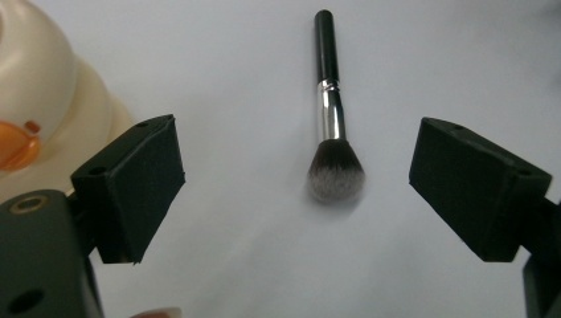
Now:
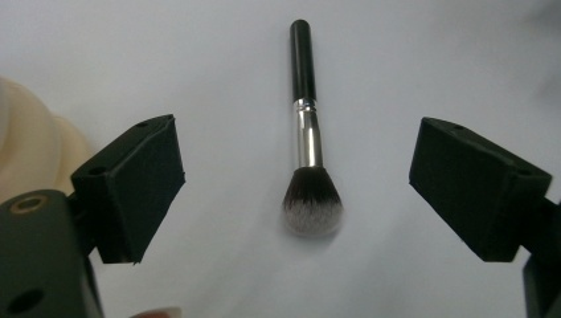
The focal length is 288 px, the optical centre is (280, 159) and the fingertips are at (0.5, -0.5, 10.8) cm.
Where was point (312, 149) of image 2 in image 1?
[336, 124]
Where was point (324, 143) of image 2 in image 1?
[347, 120]
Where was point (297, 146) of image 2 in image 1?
[321, 122]
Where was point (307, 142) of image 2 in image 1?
[331, 117]
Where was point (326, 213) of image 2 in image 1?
[350, 180]
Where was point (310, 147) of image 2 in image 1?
[334, 122]
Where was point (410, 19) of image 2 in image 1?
[429, 12]
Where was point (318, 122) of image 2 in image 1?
[341, 101]
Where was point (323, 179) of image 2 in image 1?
[346, 150]
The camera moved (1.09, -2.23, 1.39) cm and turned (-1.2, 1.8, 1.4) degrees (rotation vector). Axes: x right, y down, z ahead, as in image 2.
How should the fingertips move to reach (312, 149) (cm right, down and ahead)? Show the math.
Match in image 1: (336, 124)
Lens distortion: small
Corrected for the turn = (336, 124) rotated by (1.2, -1.8, -1.4) degrees = (326, 117)
Disparity in y = 117 − 149 = -32 px
Pixels from centre = 117 − 159 = -42 px
Depth = (focal length × move down − pixels from centre × move ahead) ÷ disparity = (288 × (-2.23) − (-42) × 1.39) ÷ (-32) = (-642.24 − (-58.38)) ÷ (-32) = -583.86 ÷ (-32) = 18.2 cm
Right of the camera = (x − centre x) × depth ÷ focal length = (312 − 280) × 18.2 ÷ 288 = 2.0 cm
Down from the camera = (y − centre y) × depth ÷ focal length = (149 − 159) × 18.2 ÷ 288 = -0.6 cm
From the fingertips = (right, down, depth) − fingertips = (2.0, -0.6, 18.2) − (0.5, -0.5, 10.8) = (1.5, -0.1, 7.4) cm
Is that point where the fingertips would close? no
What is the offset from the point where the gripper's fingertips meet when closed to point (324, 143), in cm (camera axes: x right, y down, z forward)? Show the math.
Match in image 1: (347, 120)
Lens distortion: small
Corrected for the turn = (347, 120) rotated by (1.2, -1.8, -1.4) degrees = (337, 113)
Disparity in y = 113 − 143 = -30 px
Pixels from centre = 113 − 159 = -46 px
Depth = (focal length × move down − pixels from centre × move ahead) ÷ disparity = (288 × (-2.23) − (-46) × 1.39) ÷ (-30) = (-642.24 − (-63.94)) ÷ (-30) = -578.3 ÷ (-30) = 19.3 cm
Right of the camera = (x − centre x) × depth ÷ focal length = (324 − 280) × 19.3 ÷ 288 = 2.9 cm
Down from the camera = (y − centre y) × depth ÷ focal length = (143 − 159) × 19.3 ÷ 288 = -1.1 cm
From the fingertips = (right, down, depth) − fingertips = (2.9, -1.1, 19.3) − (0.5, -0.5, 10.8) = (2.4, -0.6, 8.5) cm
Is that point where the fingertips would close? no
